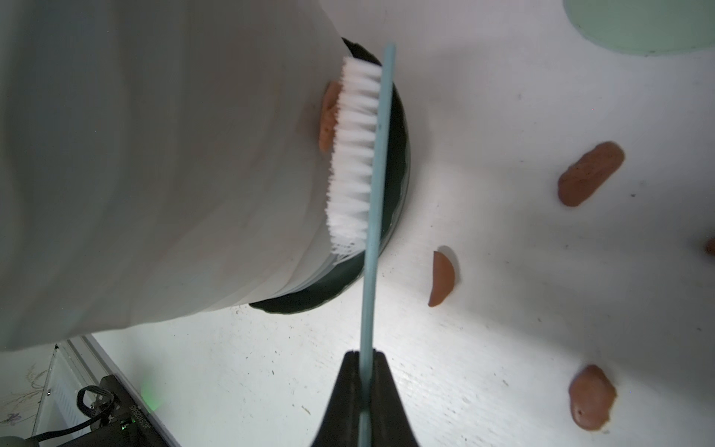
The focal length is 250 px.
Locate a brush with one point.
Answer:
[373, 252]

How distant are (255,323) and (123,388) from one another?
245mm

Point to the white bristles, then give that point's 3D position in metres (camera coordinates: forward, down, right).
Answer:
[354,154], at (0.092, -0.023, -0.001)

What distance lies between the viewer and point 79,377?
37.1cm

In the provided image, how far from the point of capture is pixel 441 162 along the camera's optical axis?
0.177m

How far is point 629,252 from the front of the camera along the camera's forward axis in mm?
130

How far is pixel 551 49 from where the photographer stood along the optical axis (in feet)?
0.512

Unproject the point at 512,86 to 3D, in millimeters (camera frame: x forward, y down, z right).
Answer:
(163, -83, 101)

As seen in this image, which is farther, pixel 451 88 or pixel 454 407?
pixel 451 88

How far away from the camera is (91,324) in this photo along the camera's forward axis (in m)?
0.080

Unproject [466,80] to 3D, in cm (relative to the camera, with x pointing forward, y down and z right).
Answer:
(17.7, -9.3, 7.7)

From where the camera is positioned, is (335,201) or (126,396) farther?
(126,396)

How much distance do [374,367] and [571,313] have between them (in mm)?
124

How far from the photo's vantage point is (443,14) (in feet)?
0.621

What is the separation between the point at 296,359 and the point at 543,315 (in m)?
0.182

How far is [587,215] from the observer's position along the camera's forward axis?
140 mm

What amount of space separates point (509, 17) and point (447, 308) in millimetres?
187

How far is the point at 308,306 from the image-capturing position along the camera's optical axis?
183mm

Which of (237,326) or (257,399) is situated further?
(237,326)
